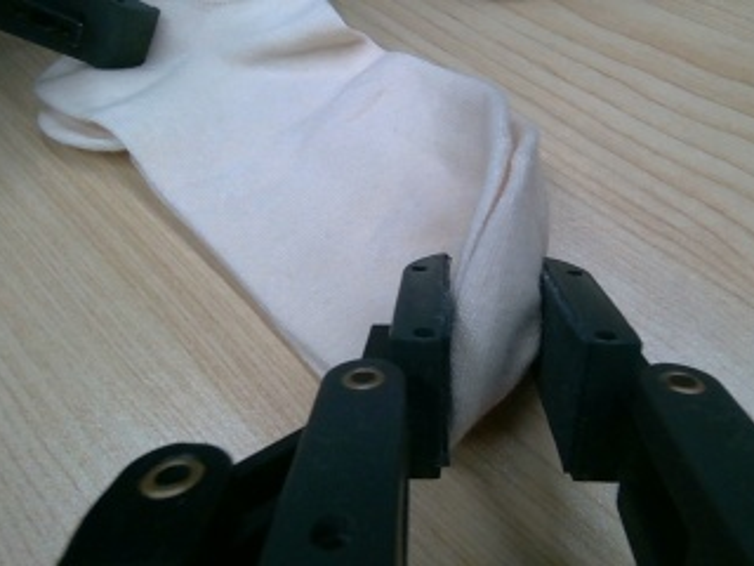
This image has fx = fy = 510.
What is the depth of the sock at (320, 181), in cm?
13.4
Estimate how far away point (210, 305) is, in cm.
12.4
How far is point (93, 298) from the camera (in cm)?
12.7
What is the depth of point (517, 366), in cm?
8.9
